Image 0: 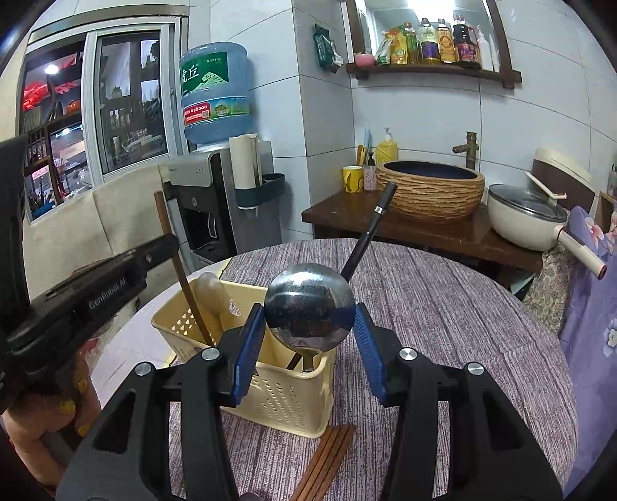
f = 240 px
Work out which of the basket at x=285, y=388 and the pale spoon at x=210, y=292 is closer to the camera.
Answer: The basket
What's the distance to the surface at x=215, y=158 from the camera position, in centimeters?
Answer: 64.7 centimetres
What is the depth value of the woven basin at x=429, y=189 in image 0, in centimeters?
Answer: 56.1 centimetres
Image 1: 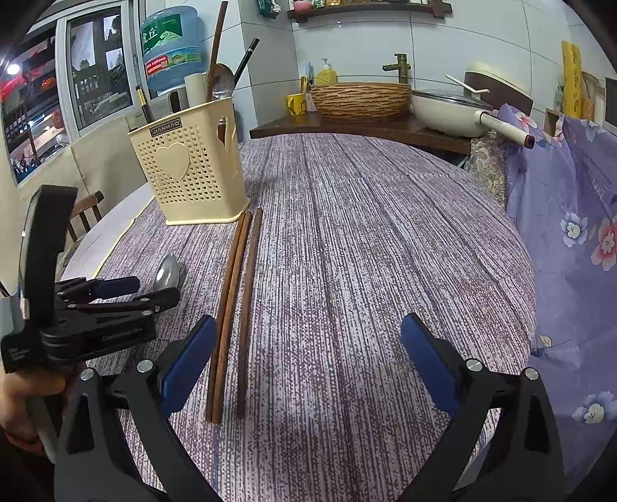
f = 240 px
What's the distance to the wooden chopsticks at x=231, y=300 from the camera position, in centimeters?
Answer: 19.1 centimetres
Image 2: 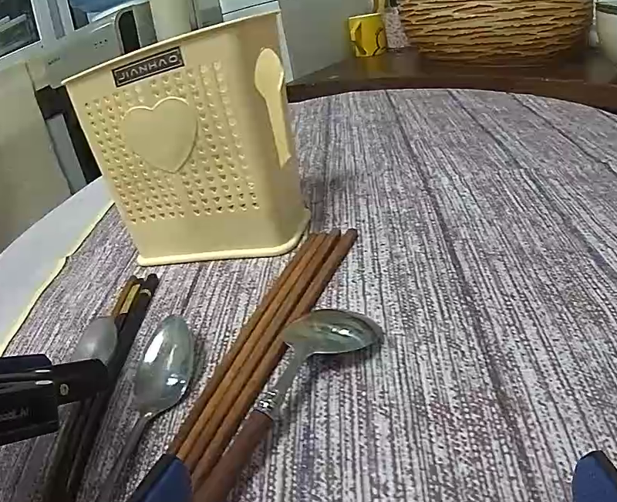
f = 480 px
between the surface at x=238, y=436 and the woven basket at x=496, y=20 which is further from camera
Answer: The woven basket at x=496, y=20
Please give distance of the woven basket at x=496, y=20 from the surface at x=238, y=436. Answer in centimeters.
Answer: 74.1 centimetres
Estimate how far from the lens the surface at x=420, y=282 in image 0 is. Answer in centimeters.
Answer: 41.2 centimetres
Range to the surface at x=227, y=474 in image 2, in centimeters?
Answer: 16.6 centimetres
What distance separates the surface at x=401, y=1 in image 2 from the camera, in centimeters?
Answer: 79.1 centimetres
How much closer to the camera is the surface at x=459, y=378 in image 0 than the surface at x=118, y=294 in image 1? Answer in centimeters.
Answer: 11.8 centimetres
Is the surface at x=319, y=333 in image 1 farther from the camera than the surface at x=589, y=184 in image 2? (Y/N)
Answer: N
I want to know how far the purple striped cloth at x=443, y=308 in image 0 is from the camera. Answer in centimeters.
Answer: 34.1 centimetres
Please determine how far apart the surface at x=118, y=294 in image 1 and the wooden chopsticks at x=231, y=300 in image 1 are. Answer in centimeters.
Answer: 12.9 centimetres
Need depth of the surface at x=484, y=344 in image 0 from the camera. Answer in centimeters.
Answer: 25.8 centimetres
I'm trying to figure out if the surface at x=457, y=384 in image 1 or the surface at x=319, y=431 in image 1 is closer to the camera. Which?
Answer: The surface at x=457, y=384 in image 1
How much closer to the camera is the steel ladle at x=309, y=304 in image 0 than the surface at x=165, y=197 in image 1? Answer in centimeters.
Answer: 17.6 centimetres
